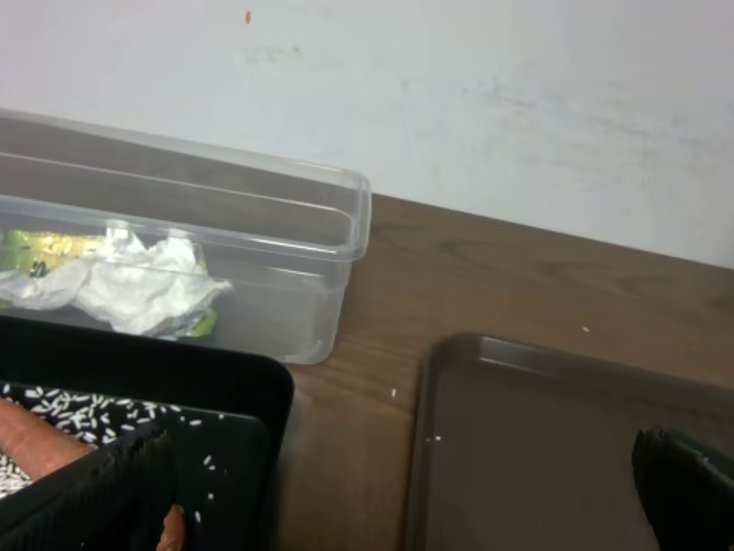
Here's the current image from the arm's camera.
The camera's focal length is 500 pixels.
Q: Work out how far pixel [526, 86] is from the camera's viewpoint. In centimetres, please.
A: ~53.8 centimeters
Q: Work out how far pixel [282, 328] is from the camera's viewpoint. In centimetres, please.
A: ~33.4 centimeters
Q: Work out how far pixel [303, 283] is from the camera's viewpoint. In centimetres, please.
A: ~31.2 centimeters
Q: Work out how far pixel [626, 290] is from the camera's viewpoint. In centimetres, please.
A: ~51.4 centimeters
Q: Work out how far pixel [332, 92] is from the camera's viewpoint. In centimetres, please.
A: ~57.0 centimeters
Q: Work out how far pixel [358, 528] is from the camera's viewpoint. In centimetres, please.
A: ~25.2 centimeters
